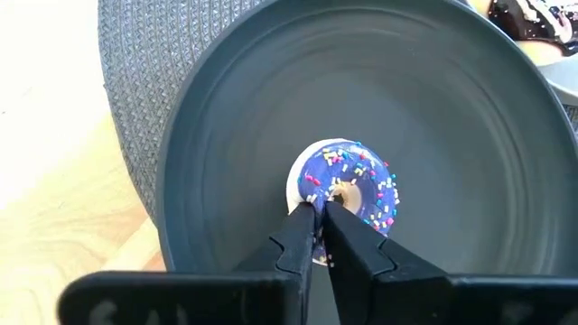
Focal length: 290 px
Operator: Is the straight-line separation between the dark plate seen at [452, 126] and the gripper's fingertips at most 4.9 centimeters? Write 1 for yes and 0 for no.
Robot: 0
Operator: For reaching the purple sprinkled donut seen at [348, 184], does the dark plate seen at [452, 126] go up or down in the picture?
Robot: Down
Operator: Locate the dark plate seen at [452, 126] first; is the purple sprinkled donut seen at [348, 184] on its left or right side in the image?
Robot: Left
